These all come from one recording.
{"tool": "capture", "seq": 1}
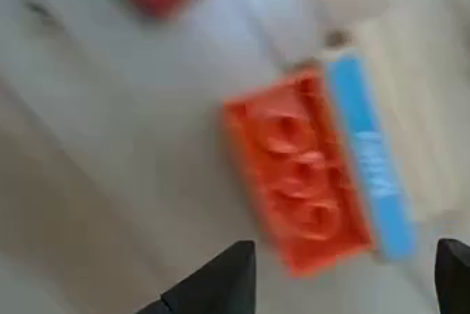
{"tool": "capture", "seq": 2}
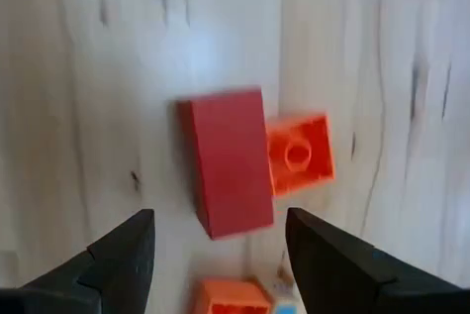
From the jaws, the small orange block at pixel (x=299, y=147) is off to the right as seen in the photo.
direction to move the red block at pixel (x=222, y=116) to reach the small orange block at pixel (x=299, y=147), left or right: right
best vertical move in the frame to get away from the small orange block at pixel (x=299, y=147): down
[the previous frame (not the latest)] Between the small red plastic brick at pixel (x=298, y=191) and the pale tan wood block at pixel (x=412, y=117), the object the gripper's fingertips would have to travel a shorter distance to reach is the small red plastic brick.
